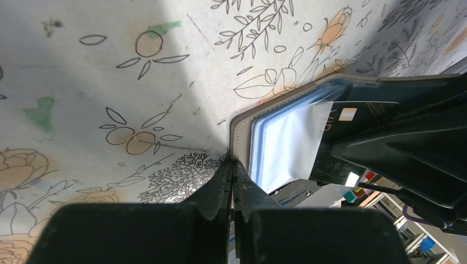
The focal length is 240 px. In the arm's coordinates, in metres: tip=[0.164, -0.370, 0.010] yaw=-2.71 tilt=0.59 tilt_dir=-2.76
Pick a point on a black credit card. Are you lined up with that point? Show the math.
Black credit card: at (363, 113)
Where the gripper would land: (229, 162)
Offset right in the image ~ 0.085 m
Offset up in the image ~ 0.020 m
Image right, in the arm's axes = (cos(yaw), sin(yaw)) = (cos(-2.71), sin(-2.71)) = (-0.908, -0.418)
Image up, in the arm's axes = (-sin(yaw), cos(yaw)) = (0.418, -0.908)
Move = offset right * image right + offset up * image up = 0.085 * (-0.908, -0.418) + 0.020 * (0.418, -0.908) = (-0.069, -0.054) m
Target = tip + move = (0.164, -0.370) + (-0.069, -0.054) = (0.095, -0.424) m
Length of the move = sqrt((-0.069)**2 + (-0.054)**2) = 0.088 m
Lined up (within 0.02 m)? 0.088 >= 0.02, so no
